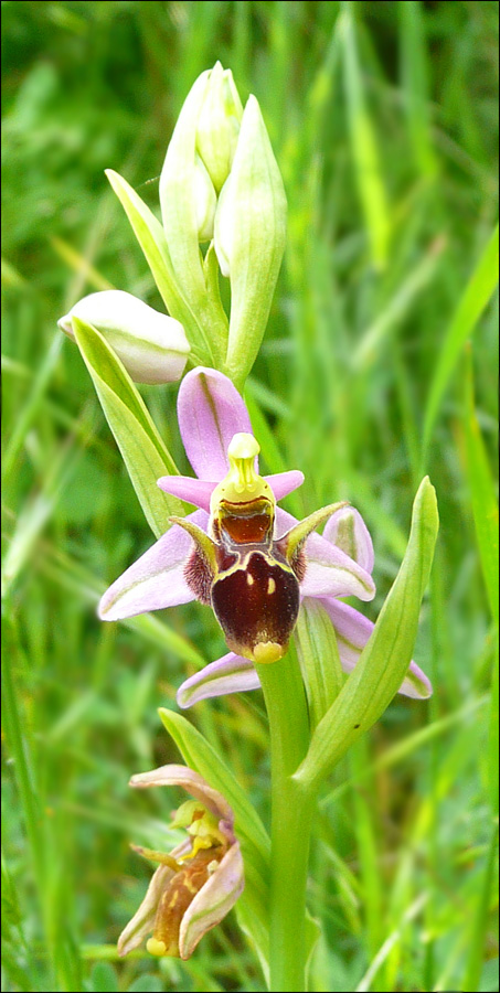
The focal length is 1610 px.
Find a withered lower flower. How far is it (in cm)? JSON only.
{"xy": [187, 872], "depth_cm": 12.9}
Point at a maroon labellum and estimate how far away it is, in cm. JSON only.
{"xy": [250, 559], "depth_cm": 12.2}
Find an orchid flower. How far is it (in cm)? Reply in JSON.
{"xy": [248, 550], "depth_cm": 12.3}
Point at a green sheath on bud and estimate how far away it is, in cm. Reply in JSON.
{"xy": [250, 239], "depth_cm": 13.1}
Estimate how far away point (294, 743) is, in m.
0.131
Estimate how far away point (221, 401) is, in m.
0.128
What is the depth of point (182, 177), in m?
0.135
